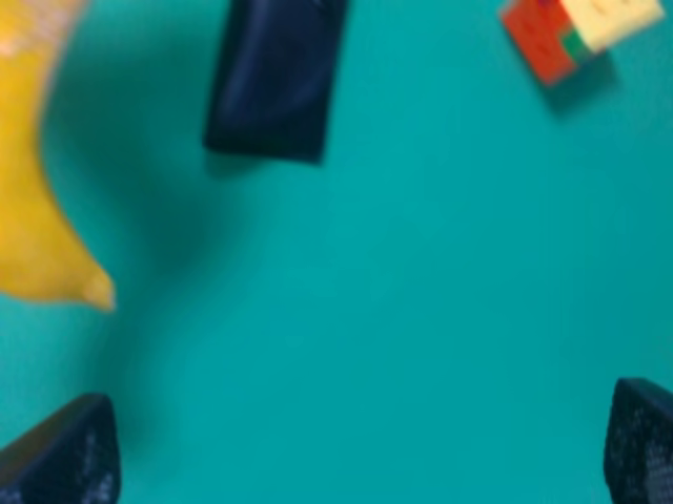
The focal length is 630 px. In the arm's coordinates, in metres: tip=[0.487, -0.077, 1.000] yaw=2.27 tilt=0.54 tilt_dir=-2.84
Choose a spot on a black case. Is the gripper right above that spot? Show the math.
Black case: pixel (276, 79)
Going straight down, the gripper lands at: (243, 356)
Offset right in the image ≈ 0.011 m
Offset up in the image ≈ 0.147 m
Image right, in the arm's axes = (cos(yaw), sin(yaw)) = (cos(2.27), sin(2.27)) = (-0.644, 0.765)
Image up, in the arm's axes = (-sin(yaw), cos(yaw)) = (-0.765, -0.644)
Move = offset right * image right + offset up * image up = 0.011 * (-0.644, 0.765) + 0.147 * (-0.765, -0.644) = (-0.120, -0.086) m
Target = tip + move = (0.487, -0.077) + (-0.120, -0.086) = (0.367, -0.163) m
Distance to move = sqrt((-0.120)^2 + (-0.086)^2) = 0.148 m
Lined up (within 0.02 m)? 0.148 >= 0.02, so no
